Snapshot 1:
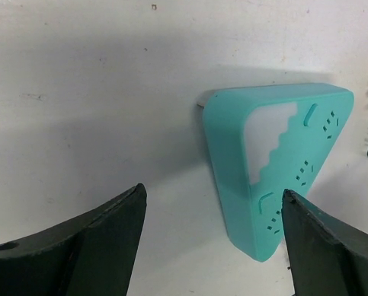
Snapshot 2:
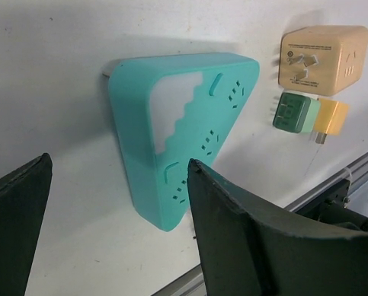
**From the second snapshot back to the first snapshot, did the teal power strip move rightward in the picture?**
yes

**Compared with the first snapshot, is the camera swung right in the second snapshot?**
yes

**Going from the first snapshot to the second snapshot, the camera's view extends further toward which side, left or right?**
right

